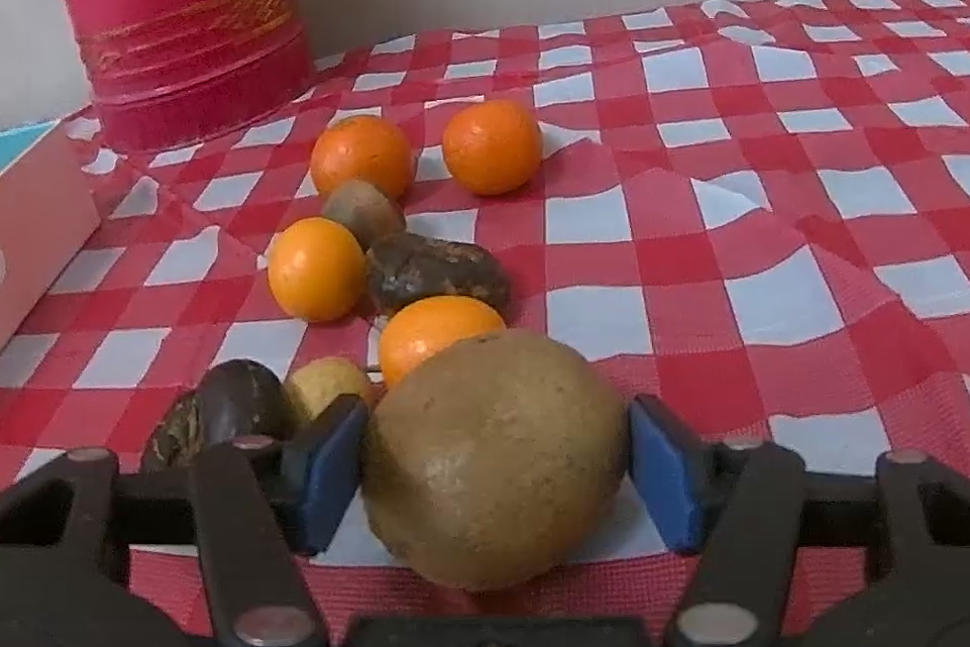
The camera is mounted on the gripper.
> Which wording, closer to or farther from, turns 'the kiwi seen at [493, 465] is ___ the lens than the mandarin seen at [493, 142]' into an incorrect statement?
farther from
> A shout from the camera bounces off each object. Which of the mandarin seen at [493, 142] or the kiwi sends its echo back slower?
the mandarin
